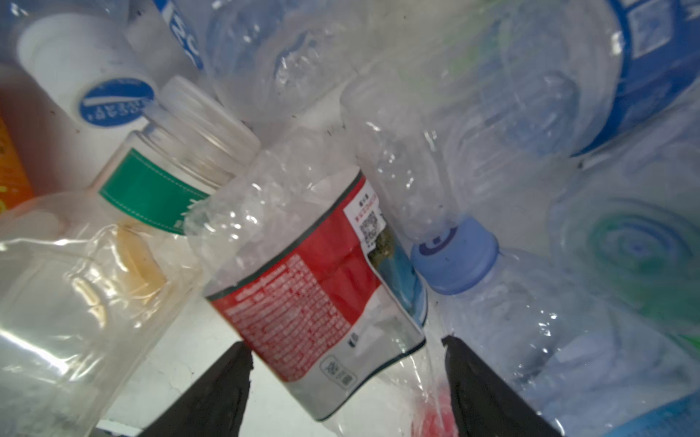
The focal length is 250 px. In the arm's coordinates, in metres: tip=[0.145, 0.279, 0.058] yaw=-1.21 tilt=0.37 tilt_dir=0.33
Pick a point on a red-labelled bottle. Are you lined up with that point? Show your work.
Red-labelled bottle: pixel (303, 295)
Where the gripper would land: (343, 352)
Gap right in the image ≈ -0.012 m
Gap up in the image ≈ 0.027 m
Image right, in the arm's axes = (cos(yaw), sin(yaw)) = (cos(-1.21), sin(-1.21)) = (0.353, -0.936)
Image up, in the arm's axes = (-sin(yaw), cos(yaw)) = (0.936, 0.353)
Move = gap right · image right + gap up · image up = -0.012 · (0.353, -0.936) + 0.027 · (0.936, 0.353) = (0.021, 0.021) m
Target = tip + move = (0.145, 0.279) + (0.021, 0.021) = (0.166, 0.300) m
Distance to move = √(0.021² + 0.021²) = 0.030 m
Lined up (within 0.02 m)? 0.030 ≥ 0.02, so no
